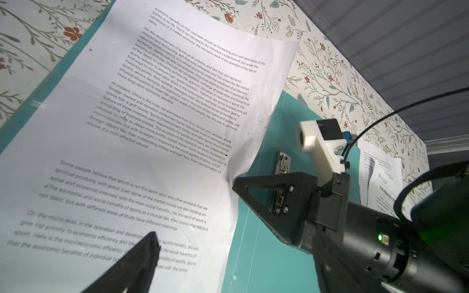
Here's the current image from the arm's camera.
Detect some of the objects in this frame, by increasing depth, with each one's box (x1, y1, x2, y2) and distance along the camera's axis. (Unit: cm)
- white printed paper: [0, 0, 298, 293], 17.7 cm
- teal clipboard: [0, 1, 360, 293], 20.4 cm
- white printed paper: [358, 140, 403, 206], 40.0 cm

